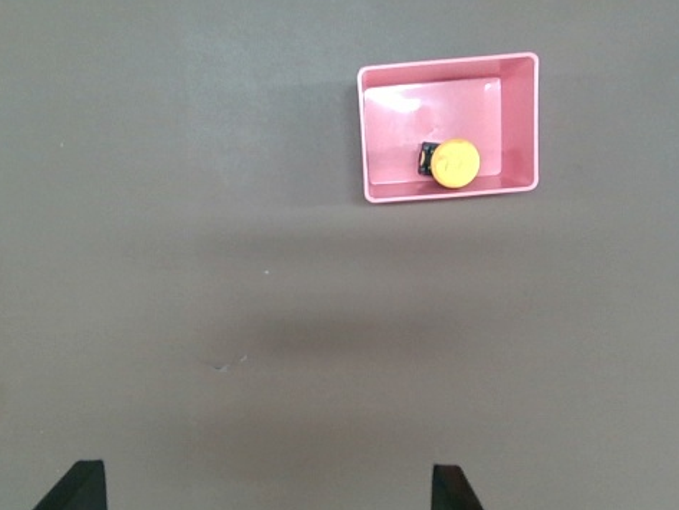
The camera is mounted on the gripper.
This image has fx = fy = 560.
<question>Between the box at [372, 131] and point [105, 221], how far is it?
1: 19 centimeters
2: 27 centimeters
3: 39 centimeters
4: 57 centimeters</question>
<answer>2</answer>
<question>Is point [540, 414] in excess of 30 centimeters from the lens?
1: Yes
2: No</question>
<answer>1</answer>
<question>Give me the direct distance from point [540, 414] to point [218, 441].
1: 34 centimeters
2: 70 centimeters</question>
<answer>1</answer>
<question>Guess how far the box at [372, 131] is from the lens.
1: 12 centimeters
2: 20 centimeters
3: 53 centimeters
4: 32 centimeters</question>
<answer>3</answer>
